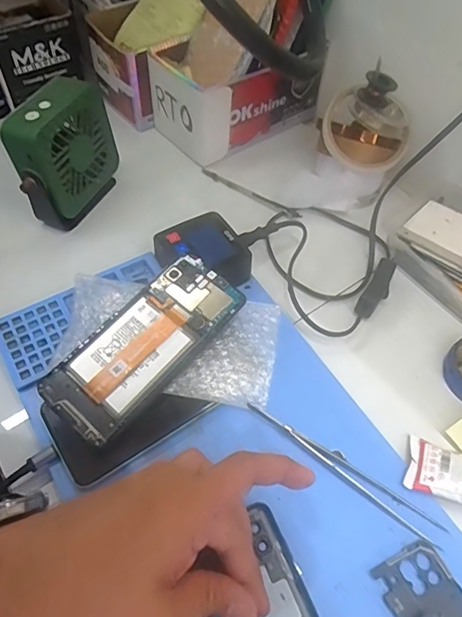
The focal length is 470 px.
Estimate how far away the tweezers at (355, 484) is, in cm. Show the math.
Opposite edges: (247, 404), (440, 548)
Real size across the view ≈ 17.2 cm
Apparent size = √((440 − 247)² + (548 − 404)²) = 241 px
Depth = focal length × real size ÷ apparent size = 470 × 17.2 ÷ 241 = 33.5 cm
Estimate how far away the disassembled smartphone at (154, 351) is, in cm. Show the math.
Opposite edges: (64, 421), (217, 274)
Real size across the view ≈ 16.3 cm
Apparent size = √((217 − 64)² + (421 − 274)²) = 212 px
Depth = focal length × real size ÷ apparent size = 470 × 16.3 ÷ 212 = 36.1 cm
